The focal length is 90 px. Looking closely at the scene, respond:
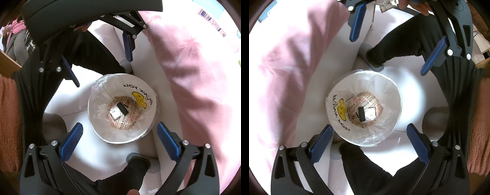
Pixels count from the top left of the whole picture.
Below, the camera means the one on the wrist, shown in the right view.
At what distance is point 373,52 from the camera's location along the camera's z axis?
476mm

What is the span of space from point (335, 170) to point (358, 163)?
38.9 centimetres

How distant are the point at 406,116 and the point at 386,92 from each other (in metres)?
0.305

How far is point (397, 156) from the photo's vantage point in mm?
543

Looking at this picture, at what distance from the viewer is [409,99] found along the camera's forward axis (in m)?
0.602

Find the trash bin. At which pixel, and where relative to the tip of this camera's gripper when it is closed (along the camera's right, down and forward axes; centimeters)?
(394, 95), offset (8.7, -4.8, 19.7)

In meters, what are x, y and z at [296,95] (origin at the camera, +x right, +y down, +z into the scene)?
(-0.080, -0.004, 0.076)

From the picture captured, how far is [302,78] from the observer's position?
0.080 metres

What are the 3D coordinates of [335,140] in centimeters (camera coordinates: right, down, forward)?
(-21.9, 25.4, 49.8)

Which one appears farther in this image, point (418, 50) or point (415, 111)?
point (415, 111)

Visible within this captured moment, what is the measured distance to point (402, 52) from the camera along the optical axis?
337mm

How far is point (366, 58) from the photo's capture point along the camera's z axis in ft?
1.826

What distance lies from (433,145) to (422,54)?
0.321m

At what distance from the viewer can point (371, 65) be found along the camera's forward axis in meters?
0.579

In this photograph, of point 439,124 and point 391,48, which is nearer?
point 391,48

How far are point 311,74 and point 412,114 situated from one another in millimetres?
629

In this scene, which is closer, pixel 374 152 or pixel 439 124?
pixel 439 124

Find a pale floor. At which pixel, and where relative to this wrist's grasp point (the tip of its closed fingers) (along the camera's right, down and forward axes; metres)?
(415, 92), offset (0.323, -0.085, 0.483)

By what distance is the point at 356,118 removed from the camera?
1.723ft
